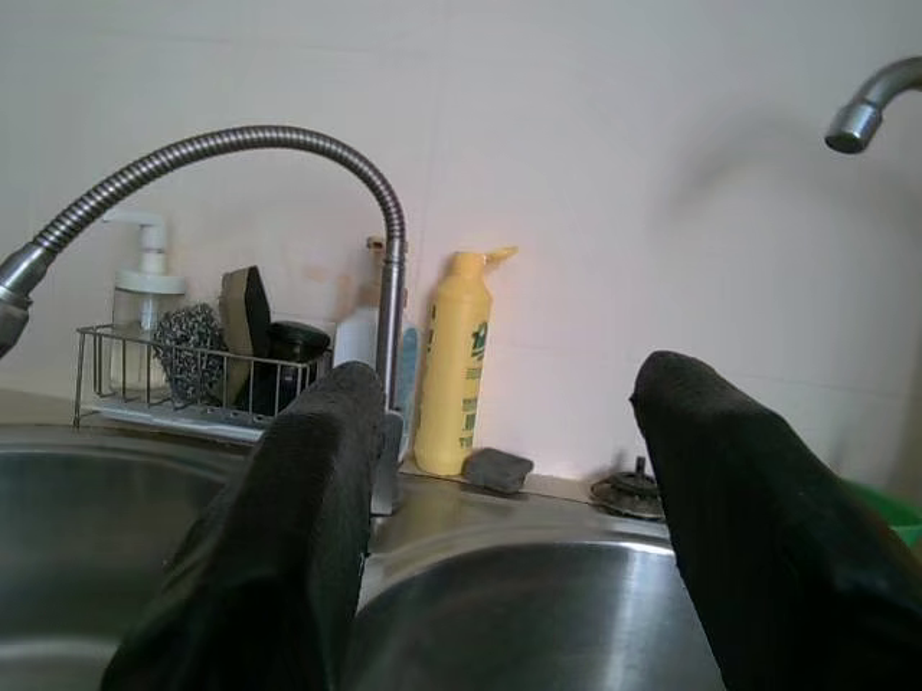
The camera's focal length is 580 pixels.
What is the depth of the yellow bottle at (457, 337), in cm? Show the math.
True size ≈ 19.6 cm
Edges: (427, 474), (477, 253)
Apparent size = √((477 - 427)² + (474 - 253)²) = 227 px
Distance from the camera = focal length · true size / apparent size = 580 · 19.6 / 227 = 50.1 cm
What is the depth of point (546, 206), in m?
0.515
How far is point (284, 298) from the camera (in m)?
0.537
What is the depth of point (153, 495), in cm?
44.6
